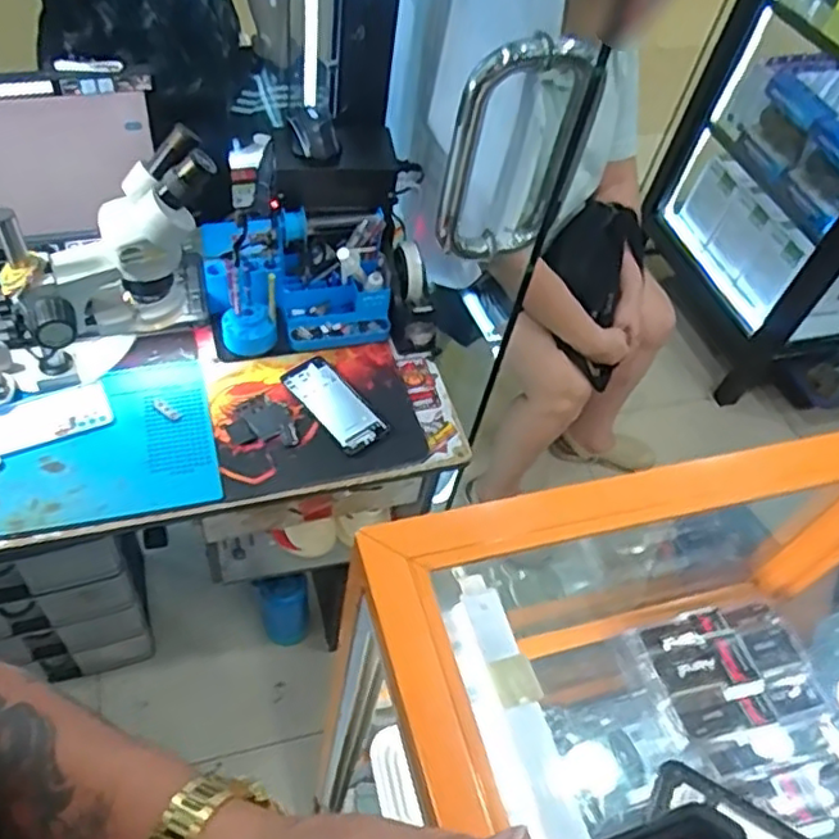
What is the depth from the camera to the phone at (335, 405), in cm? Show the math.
Edge pixels: (298, 365), (370, 445)
True span across the view ≈ 14.7 cm
Span in pixels = sqrt((370 - 298)^2 + (445 - 365)^2) = 108 px
Focal length ≈ 740 px
Depth = focal length * true span / span in pixels = 740 * 14.7 / 108 = 100.7 cm
